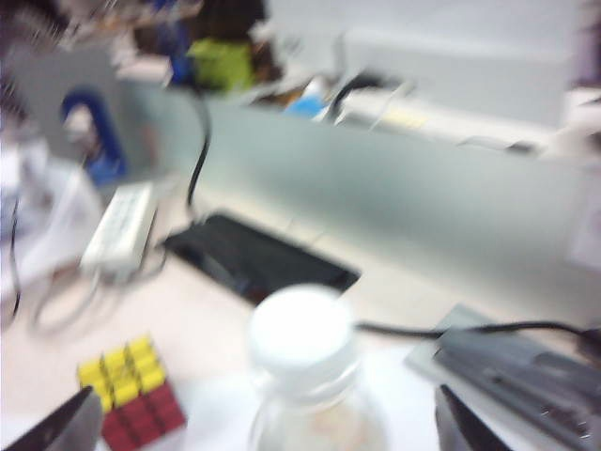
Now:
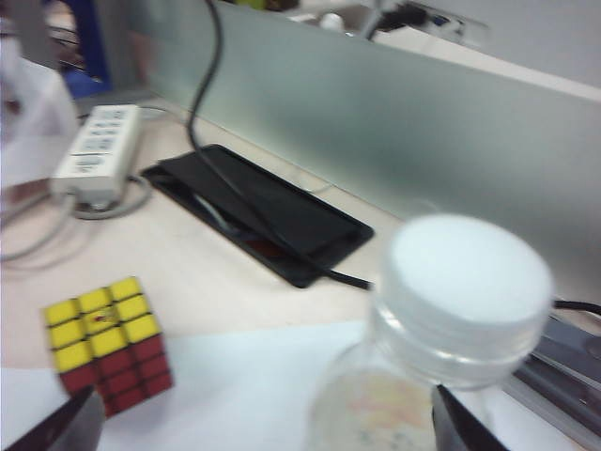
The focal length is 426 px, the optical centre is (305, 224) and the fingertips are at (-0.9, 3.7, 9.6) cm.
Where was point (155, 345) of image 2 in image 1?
[165, 392]
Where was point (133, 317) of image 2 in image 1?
[146, 370]
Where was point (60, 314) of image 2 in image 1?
[91, 372]
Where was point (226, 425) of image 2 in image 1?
out of view
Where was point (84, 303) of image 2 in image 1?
[108, 362]
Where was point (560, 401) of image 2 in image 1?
[523, 411]
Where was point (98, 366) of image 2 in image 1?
[121, 414]
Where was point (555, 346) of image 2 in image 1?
[508, 365]
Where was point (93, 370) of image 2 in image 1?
[118, 417]
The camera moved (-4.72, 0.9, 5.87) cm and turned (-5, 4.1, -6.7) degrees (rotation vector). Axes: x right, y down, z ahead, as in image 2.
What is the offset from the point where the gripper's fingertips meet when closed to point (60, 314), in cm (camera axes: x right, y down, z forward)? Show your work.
Same point in image 1: (91, 372)
Lens distortion: small
With the camera's turn undone = (91, 372) rotated by (5, -4.1, 6.7) degrees = (43, 309)
Parallax in x = 43 − 60 = -17 px
Pixels from centre = 43 − 305 = -262 px
Depth = (focal length × move right − pixels from centre × move ahead) ÷ parallax = (426 × (-4.72) − (-262) × 5.87) ÷ (-17) = (-2010.72 − (-1537.94)) ÷ (-17) = -472.78 ÷ (-17) = 27.8 cm
Right of the camera = (x − centre x) × depth ÷ focal length = (60 − 305) × 27.8 ÷ 426 = -16.0 cm
Down from the camera = (y − centre y) × depth ÷ focal length = (314 − 224) × 27.8 ÷ 426 = 5.9 cm
Offset = (right, down, depth) − fingertips = (-16.0, 5.9, 27.8) − (-0.9, 3.7, 9.6) = (-15.1, 2.2, 18.2) cm
Is that point where the fingertips would close? no
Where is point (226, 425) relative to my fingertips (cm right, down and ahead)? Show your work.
Same point in image 1: out of view, so can't triangulate
Depth ≈ 27.2 cm
Right of the camera = (x − centre x) × depth ÷ focal length = (226 − 305) × 27.2 ÷ 426 = -5.0 cm
Down from the camera = (y − centre y) × depth ÷ focal length = (425 − 224) × 27.2 ÷ 426 = 12.8 cm
Offset = (right, down, depth) − fingertips = (-5.0, 12.8, 27.2) − (-0.9, 3.7, 9.6) = (-4.1, 9.1, 17.6) cm
Is that point where the fingertips would close? no
